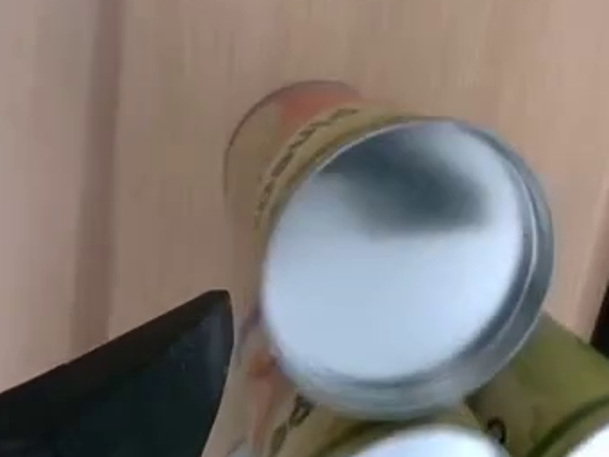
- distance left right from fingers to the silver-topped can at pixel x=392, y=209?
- 1.0 centimetres left
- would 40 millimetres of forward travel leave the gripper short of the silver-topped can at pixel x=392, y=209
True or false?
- false
